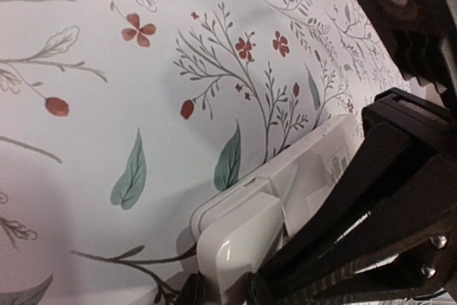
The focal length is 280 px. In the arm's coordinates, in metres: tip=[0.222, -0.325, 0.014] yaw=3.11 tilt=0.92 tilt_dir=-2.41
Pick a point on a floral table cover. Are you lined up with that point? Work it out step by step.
Floral table cover: pixel (136, 81)
Spot straight below the gripper: (225, 286)
Offset right in the picture ≈ -0.030 m
Offset up in the picture ≈ 0.073 m
Picture right, in the arm's axes = (cos(yaw), sin(yaw)) = (cos(3.11), sin(3.11)) = (-1.000, 0.032)
Picture up, in the arm's axes = (-sin(yaw), cos(yaw)) = (-0.032, -1.000)
Move = offset right × picture right + offset up × picture up = -0.030 × (-1.000, 0.032) + 0.073 × (-0.032, -1.000) = (0.028, -0.074) m
New position = tip + move = (0.222, -0.325) + (0.028, -0.074) = (0.250, -0.399) m
Distance to move = √(0.028² + (-0.074)²) = 0.079 m
Lined up (within 0.02 m)? 0.079 ≥ 0.02, so no
